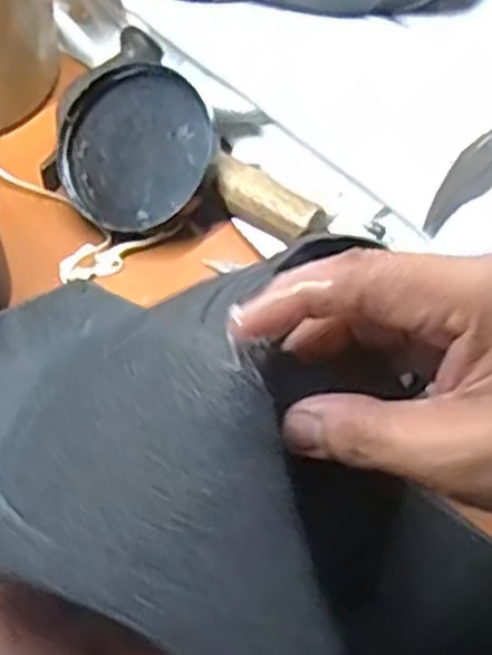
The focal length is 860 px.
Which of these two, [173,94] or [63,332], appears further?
[173,94]

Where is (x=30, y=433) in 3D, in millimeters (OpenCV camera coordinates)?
(-62, 30, 240)

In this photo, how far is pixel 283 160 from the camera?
21.72 inches

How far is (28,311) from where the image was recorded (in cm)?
46.8

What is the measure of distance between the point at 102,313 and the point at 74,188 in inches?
4.06

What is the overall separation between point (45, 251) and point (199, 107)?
0.119 meters

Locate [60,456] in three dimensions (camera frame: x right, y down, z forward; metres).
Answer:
(-0.049, 0.034, 0.221)

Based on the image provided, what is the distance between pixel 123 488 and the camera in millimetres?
207

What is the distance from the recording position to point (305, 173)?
546 mm

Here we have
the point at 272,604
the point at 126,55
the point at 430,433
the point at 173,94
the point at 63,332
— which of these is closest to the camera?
the point at 272,604

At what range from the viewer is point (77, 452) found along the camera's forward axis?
0.222 metres

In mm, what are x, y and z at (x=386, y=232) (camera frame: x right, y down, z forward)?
(77, -51, 513)

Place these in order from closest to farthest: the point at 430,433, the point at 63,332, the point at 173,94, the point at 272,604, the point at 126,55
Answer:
the point at 272,604 → the point at 430,433 → the point at 63,332 → the point at 173,94 → the point at 126,55

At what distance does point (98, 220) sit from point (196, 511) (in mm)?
346

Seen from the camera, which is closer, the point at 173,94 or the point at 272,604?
the point at 272,604

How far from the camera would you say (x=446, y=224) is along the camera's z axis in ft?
1.680

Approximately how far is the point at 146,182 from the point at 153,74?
2.35 inches

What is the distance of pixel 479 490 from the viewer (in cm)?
26.0

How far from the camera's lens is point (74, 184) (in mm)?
533

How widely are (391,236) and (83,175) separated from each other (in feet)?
0.607

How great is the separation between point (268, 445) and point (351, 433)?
0.098 ft

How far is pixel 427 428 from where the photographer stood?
0.870ft
